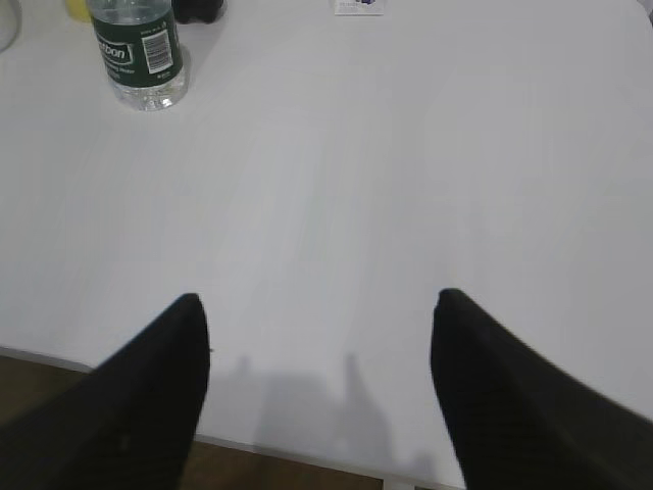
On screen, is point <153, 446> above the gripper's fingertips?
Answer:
no
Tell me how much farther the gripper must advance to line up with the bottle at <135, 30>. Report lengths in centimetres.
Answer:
26.8 cm
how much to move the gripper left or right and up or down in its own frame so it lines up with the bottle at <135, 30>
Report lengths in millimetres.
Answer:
122 mm to the left, then 53 mm up
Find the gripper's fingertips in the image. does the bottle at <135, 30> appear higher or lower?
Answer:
higher
